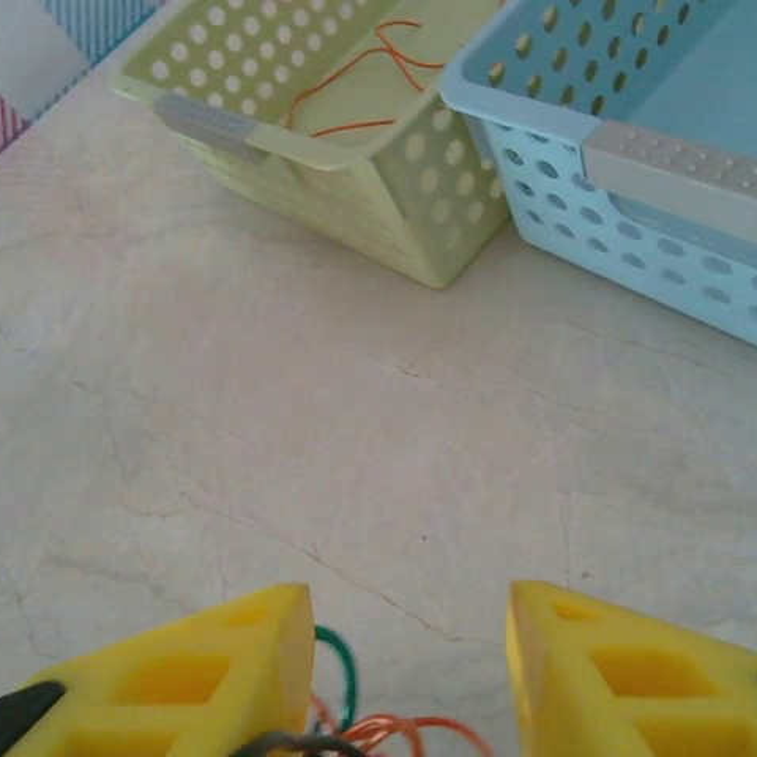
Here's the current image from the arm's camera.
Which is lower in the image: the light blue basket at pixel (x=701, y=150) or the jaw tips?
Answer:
The jaw tips
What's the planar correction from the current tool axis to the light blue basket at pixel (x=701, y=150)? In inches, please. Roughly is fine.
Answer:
Right 3 in; up 2 in
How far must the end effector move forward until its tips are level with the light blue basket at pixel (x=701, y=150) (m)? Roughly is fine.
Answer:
0.08 m
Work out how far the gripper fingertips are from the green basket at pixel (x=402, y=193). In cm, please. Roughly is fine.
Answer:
16 cm
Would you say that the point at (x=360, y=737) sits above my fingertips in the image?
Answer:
No
